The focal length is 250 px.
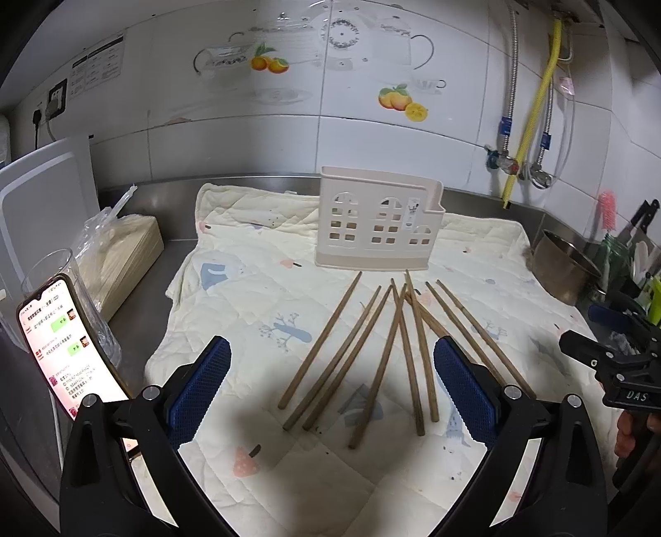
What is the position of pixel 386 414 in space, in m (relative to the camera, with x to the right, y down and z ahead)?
(0.049, 0.135, 0.201)

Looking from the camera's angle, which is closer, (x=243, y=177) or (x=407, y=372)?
(x=407, y=372)

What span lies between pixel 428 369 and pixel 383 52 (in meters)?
0.491

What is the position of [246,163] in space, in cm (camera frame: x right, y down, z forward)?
(-15.6, -18.5, 41.1)

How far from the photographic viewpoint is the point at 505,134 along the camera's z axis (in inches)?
15.26

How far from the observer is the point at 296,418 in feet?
0.625

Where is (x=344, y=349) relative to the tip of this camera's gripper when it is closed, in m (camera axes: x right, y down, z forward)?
(0.012, 0.054, 0.133)

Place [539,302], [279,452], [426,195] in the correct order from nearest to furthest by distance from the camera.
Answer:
[279,452], [426,195], [539,302]

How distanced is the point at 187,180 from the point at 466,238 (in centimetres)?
57.0

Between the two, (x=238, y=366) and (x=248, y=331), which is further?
(x=248, y=331)

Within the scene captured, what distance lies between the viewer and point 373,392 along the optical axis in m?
0.222

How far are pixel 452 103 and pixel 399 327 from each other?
431 mm

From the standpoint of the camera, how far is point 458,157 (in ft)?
1.471

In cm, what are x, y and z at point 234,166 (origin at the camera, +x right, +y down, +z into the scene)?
(-17.9, -18.1, 41.1)

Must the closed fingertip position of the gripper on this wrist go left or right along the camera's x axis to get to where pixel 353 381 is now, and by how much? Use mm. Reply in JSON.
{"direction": "right", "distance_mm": 20}

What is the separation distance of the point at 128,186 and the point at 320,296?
447 millimetres

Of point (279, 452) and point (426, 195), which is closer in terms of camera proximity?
point (279, 452)

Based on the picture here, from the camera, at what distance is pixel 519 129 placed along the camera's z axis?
15.96 inches

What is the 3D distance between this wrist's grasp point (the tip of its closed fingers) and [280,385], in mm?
127

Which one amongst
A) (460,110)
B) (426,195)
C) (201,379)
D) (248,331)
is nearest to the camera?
(201,379)

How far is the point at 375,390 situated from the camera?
223mm

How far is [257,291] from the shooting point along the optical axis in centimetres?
32.6

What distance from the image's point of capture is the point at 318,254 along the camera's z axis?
0.386 m

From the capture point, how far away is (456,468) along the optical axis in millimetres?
149

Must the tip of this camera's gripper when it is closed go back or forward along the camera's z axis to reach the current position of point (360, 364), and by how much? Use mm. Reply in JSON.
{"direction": "forward", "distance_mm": 119}

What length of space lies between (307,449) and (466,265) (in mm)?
416

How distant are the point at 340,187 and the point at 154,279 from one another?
0.319m
